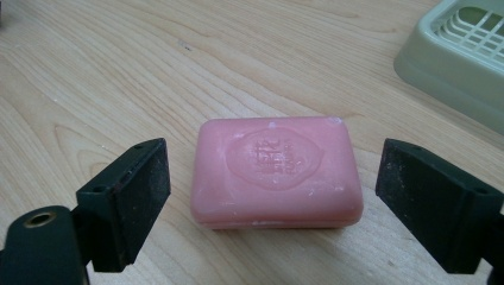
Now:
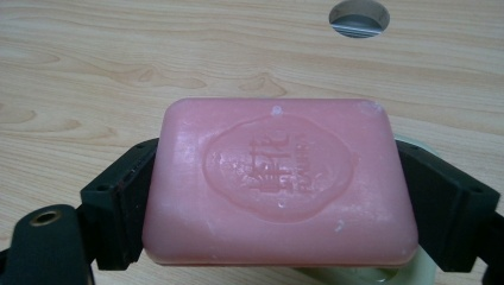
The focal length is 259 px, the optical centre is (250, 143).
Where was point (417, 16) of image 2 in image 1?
out of view
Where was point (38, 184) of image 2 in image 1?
[238, 12]
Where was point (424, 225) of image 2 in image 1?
on the gripper
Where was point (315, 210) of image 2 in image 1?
moved
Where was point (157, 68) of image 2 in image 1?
out of view
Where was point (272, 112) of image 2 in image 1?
moved
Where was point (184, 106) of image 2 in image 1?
moved
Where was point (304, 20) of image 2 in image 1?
out of view
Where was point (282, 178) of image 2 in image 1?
moved
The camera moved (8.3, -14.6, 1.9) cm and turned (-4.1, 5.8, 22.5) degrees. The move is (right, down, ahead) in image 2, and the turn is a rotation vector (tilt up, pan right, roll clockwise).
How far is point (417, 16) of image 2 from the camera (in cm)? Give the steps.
Same point in image 1: out of view, so can't triangulate
Depth by eye ≈ 21.4 cm
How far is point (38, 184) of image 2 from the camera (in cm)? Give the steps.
Same point in image 1: (238, 12)
Lens distortion: small
Corrected for the turn = (238, 12) rotated by (4.1, -5.8, -22.5) degrees = (155, 6)
Shift in y = 6 - 184 = -178 px
Pixels from centre = 6 - 143 = -137 px
Depth = (focal length * move down - pixels from centre * move ahead) / shift = (259 * (-14.6) - (-137) * 1.9) / (-178) = (-3781.4 - (-260.3)) / (-178) = -3521.1 / (-178) = 19.8 cm
